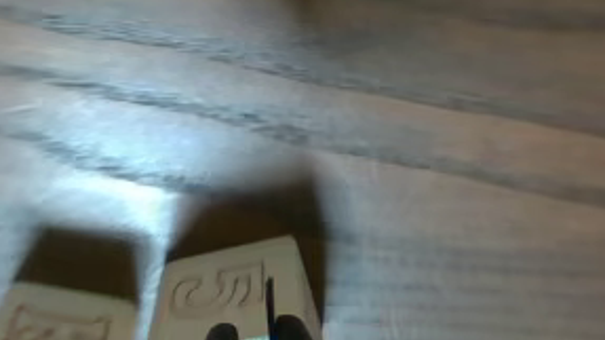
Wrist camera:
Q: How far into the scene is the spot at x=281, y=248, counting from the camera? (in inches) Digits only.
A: 5.7
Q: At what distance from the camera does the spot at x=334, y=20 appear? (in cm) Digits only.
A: 12.6
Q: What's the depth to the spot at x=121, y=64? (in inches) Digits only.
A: 5.0
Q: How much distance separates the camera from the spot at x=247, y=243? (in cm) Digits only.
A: 14.8
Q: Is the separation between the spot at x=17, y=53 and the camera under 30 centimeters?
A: Yes
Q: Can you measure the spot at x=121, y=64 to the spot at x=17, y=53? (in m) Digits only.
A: 0.020
